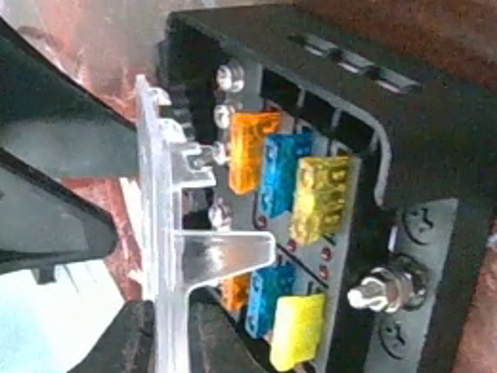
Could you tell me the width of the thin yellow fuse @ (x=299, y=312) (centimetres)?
1.1 cm
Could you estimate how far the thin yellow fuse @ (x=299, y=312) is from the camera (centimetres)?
16.3 cm
